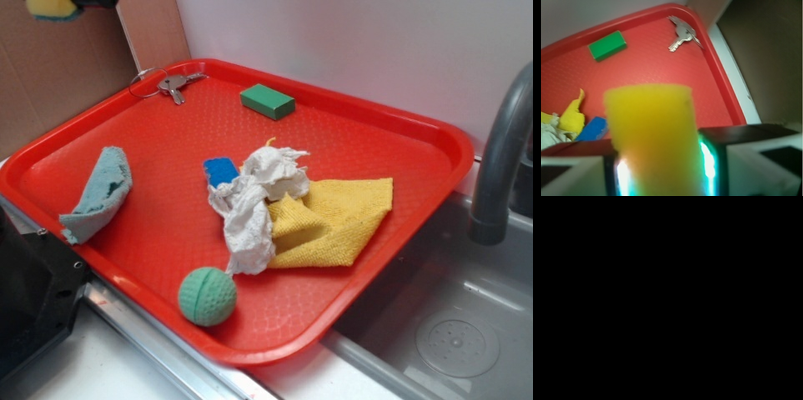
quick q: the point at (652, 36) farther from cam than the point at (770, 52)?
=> yes
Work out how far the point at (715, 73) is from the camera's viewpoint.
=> 25.5 cm.
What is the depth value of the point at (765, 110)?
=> It's 24.8 cm away.
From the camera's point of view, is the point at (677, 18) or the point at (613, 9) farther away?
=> The point at (677, 18).
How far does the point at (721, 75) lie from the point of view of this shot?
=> The depth is 24.7 cm.
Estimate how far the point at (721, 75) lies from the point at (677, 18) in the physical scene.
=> Looks like 14.2 cm.
